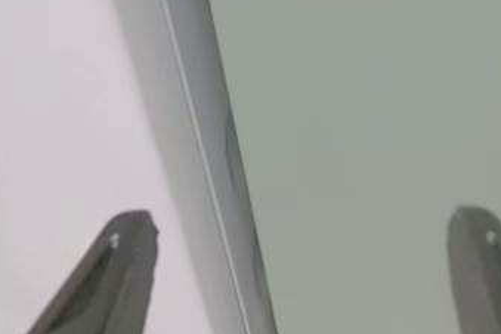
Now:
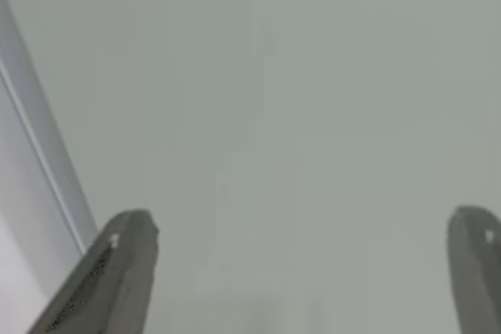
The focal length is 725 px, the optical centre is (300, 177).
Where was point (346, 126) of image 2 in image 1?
[494, 201]
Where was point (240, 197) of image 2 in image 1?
[393, 260]
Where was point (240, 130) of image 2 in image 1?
[400, 201]
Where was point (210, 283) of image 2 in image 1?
out of view
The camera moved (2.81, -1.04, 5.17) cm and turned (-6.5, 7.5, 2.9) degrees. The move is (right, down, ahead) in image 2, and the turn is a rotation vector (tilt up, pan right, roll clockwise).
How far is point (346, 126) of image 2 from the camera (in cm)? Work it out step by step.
Match in image 1: (494, 201)
Lens distortion: small
With the camera's turn undone = (494, 201) rotated by (6.5, -7.5, -2.9) degrees = (394, 112)
Shift in x = 394 - 346 = 48 px
Pixels from centre = 394 - 300 = 94 px
Depth = (focal length * move right - pixels from centre * move ahead) / shift = (725 * 2.81 - 94 * 5.17) / 48 = (2037.25 - 485.98) / 48 = 1551.27 / 48 = 32.3 cm
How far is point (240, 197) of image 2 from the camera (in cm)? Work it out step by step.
Match in image 1: (393, 260)
Lens distortion: small
With the camera's turn undone = (393, 260) rotated by (6.5, -7.5, -2.9) degrees = (299, 175)
Shift in x = 299 - 240 = 59 px
Pixels from centre = 299 - 300 = -1 px
Depth = (focal length * move right - pixels from centre * move ahead) / shift = (725 * 2.81 - (-1) * 5.17) / 59 = (2037.25 - (-5.17)) / 59 = 2042.42 / 59 = 34.6 cm
